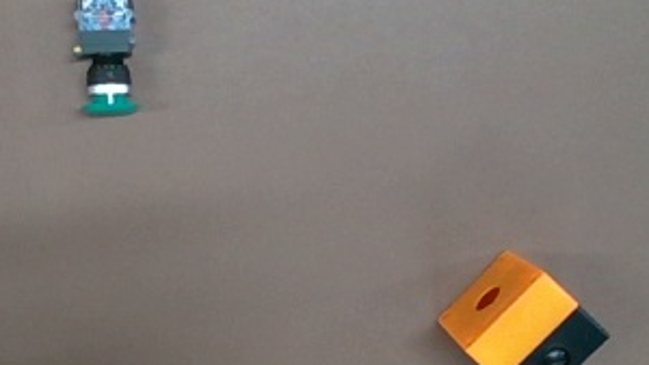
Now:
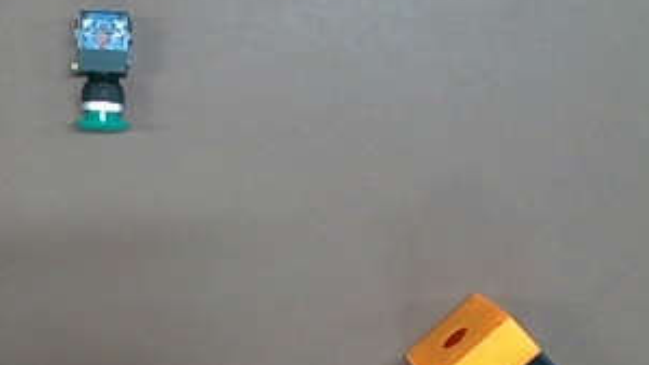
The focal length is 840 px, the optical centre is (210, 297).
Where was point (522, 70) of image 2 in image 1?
[539, 16]
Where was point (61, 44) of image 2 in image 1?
[62, 28]
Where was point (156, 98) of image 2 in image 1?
[163, 75]
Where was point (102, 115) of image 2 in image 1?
[110, 98]
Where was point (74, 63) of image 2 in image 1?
[77, 47]
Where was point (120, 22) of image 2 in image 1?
[120, 0]
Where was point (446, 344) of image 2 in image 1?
[479, 305]
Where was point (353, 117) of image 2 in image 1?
[367, 79]
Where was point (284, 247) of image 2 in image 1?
[305, 218]
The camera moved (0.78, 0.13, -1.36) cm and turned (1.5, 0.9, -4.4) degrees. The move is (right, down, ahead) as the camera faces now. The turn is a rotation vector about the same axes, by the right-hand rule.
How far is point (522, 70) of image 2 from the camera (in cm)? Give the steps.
In image 1: (539, 16)
Lens distortion: small
Corrected for the turn = (539, 16) rotated by (-1.5, -0.9, 4.4) degrees = (541, 67)
Parallax in x = 541 - 522 = 19 px
Pixels from centre = 541 - 210 = 331 px
Depth = (focal length * move right - pixels from centre * move ahead) / parallax = (840 * 0.78 - 331 * (-1.36)) / 19 = (655.2 - (-450.16)) / 19 = 1105.36 / 19 = 58.2 cm
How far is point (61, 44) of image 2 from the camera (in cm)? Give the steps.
In image 1: (62, 28)
Lens distortion: small
Corrected for the turn = (62, 28) rotated by (-1.5, -0.9, 4.4) degrees = (70, 40)
Parallax in x = 70 - 61 = 9 px, too small to triangulate
Depth: about 58.3 cm
